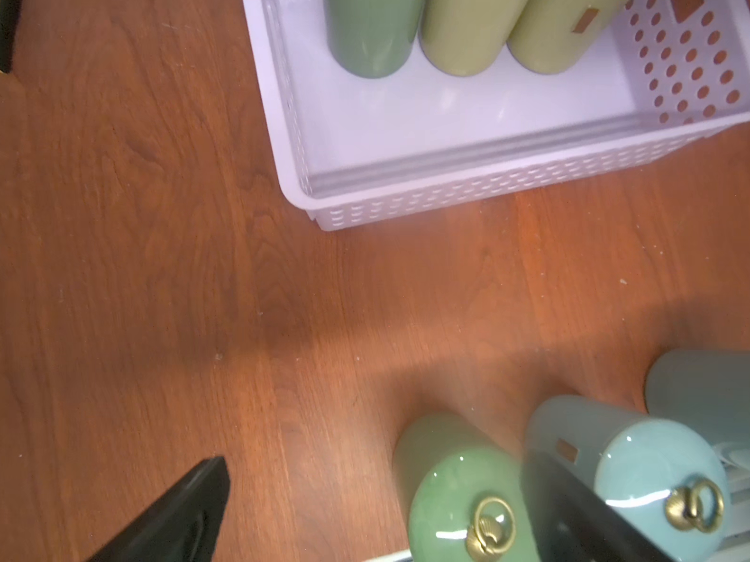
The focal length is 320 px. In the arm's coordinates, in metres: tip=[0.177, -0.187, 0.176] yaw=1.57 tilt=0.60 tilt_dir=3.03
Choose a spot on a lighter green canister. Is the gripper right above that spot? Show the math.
Lighter green canister: at (468, 22)
Where the gripper would land: (361, 379)
Error right in the image ≈ 0.078 m
Error up in the image ≈ 0.254 m
Image right, in the arm's axes = (cos(yaw), sin(yaw)) = (cos(1.57), sin(1.57)) = (0.001, 1.000)
Image up, in the arm's axes = (-sin(yaw), cos(yaw)) = (-1.000, 0.001)
Move = error right × image right + error up × image up = 0.078 × (0.001, 1.000) + 0.254 × (-1.000, 0.001) = (-0.254, 0.078) m
Goal = tip + move = (0.177, -0.187) + (-0.254, 0.078) = (-0.077, -0.109) m
Length of the move = √((-0.254)² + 0.078²) = 0.266 m
Lined up (within 0.02 m)? 0.266 ≥ 0.02, so no
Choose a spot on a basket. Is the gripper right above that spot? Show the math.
Basket: at (417, 140)
Where the gripper would land: (361, 379)
Error right in the image ≈ 0.049 m
Error up in the image ≈ 0.194 m
Image right, in the arm's axes = (cos(yaw), sin(yaw)) = (cos(1.57), sin(1.57)) = (0.001, 1.000)
Image up, in the arm's axes = (-sin(yaw), cos(yaw)) = (-1.000, 0.001)
Move = error right × image right + error up × image up = 0.049 × (0.001, 1.000) + 0.194 × (-1.000, 0.001) = (-0.194, 0.049) m
Goal = tip + move = (0.177, -0.187) + (-0.194, 0.049) = (-0.017, -0.138) m
Length of the move = √((-0.194)² + 0.049²) = 0.200 m
Lined up (within 0.02 m)? 0.200 ≥ 0.02, so no
